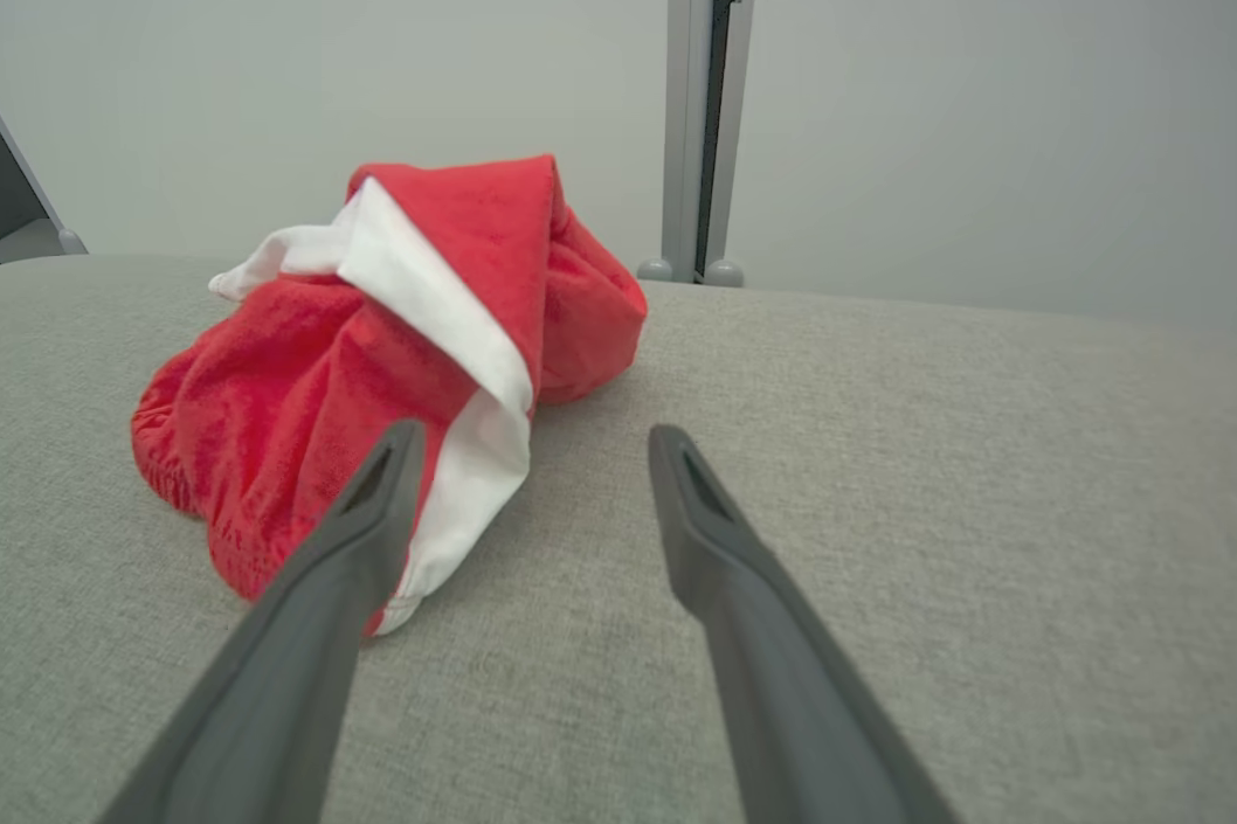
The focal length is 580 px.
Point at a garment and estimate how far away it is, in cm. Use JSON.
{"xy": [439, 311], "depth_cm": 12.0}
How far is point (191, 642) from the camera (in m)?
0.157
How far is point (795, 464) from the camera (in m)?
0.189
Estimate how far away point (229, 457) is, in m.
0.146
